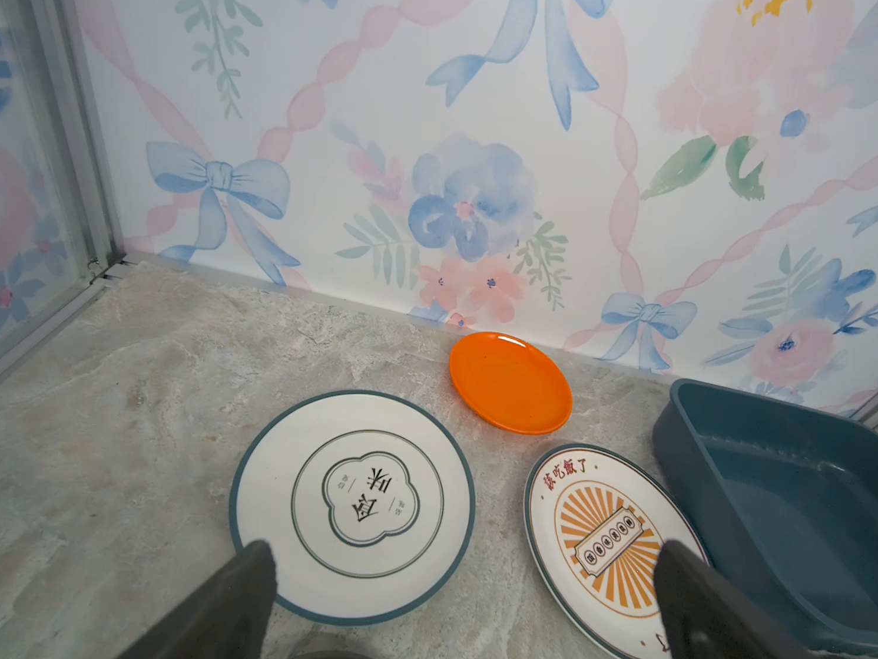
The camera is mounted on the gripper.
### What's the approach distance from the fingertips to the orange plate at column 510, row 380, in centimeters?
around 33.4cm

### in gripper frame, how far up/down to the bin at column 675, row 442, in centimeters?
down by 20.1cm

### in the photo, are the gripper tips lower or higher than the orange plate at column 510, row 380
lower

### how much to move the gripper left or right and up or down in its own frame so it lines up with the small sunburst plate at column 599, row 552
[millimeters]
right by 112mm, down by 227mm

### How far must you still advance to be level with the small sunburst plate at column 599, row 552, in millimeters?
around 163mm

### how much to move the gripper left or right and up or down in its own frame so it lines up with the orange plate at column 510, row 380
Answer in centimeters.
right by 4.8cm, down by 17.5cm

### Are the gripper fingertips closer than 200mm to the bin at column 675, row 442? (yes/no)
no

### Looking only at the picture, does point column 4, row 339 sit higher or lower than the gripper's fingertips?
higher

